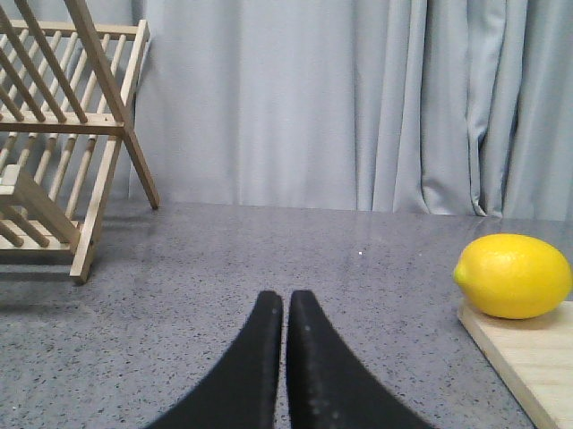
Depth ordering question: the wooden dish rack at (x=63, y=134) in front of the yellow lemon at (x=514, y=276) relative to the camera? Nope.
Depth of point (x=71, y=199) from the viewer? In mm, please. Approximately 467 mm.
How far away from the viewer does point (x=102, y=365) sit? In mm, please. Approximately 301 mm.
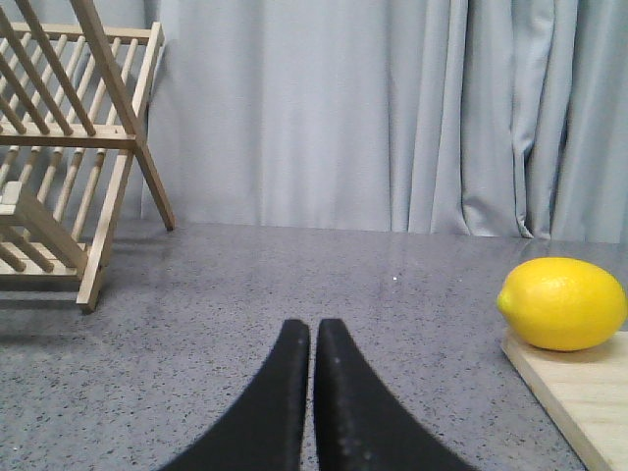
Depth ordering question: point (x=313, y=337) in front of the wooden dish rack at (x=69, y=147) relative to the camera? Yep.
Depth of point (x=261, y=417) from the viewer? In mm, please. Approximately 74 mm.
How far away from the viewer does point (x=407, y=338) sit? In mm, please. Approximately 394 mm.
